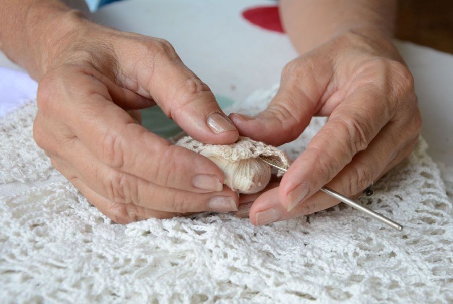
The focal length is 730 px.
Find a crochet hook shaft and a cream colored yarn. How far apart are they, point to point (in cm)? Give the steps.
Crochet hook shaft: at (345, 200), depth: about 40.9 cm
Cream colored yarn: at (240, 161), depth: about 40.7 cm
Difference across the image: about 6.2 cm
Depth difference = 40.9 - 40.7 = 0.2 cm
Total distance = sqrt(difference across the image^2 + depth difference^2) = sqrt(6.2^2 + 0.2^2) = 6.2 cm
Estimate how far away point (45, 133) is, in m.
0.42
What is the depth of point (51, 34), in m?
0.46
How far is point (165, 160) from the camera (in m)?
0.38
